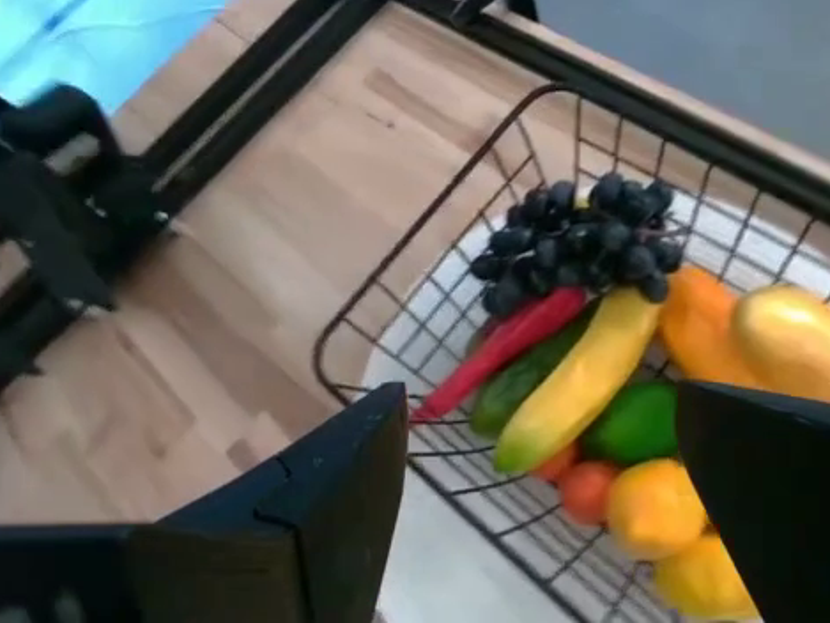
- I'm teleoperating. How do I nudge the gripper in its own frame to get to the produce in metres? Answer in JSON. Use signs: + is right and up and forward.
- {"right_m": 0.047, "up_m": -0.162, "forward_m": 0.177}
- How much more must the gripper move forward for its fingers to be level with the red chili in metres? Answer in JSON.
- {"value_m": 0.236}
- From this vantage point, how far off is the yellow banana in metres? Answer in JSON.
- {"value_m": 0.327}
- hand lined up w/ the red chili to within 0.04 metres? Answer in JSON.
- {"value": false}
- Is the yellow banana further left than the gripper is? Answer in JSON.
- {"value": false}
